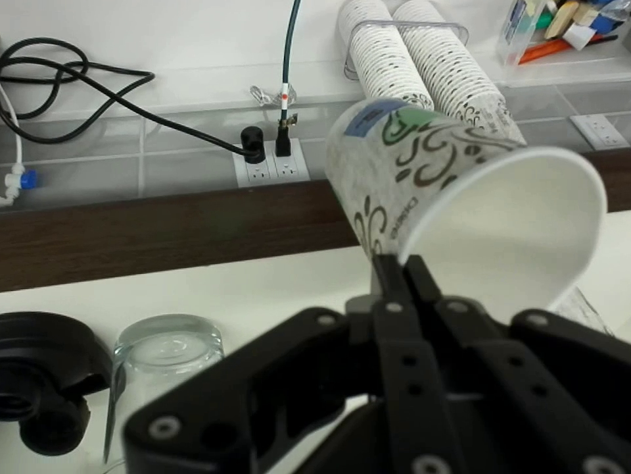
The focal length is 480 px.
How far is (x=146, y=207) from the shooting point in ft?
0.954

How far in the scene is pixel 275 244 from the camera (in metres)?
0.284

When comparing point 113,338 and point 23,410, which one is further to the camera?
point 113,338

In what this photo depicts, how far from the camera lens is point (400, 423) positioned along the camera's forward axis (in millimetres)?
78

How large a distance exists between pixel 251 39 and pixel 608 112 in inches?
28.89

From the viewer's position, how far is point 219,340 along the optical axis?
0.328 metres

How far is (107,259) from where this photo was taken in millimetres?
268

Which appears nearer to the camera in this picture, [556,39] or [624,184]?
[624,184]

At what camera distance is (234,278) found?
28.7 cm

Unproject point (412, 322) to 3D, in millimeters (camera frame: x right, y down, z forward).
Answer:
(24, 21, 120)

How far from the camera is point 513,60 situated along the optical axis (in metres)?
0.985

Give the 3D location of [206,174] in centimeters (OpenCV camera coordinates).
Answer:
(-17.2, -9.9, 75.6)

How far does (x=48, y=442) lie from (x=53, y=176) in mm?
517

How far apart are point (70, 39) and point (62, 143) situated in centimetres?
19.2

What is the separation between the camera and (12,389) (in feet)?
0.826

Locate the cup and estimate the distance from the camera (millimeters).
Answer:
(396,172), 181 millimeters

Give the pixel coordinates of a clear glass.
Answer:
(170,349)

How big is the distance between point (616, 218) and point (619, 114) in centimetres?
81.9

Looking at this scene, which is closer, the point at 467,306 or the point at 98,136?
the point at 467,306
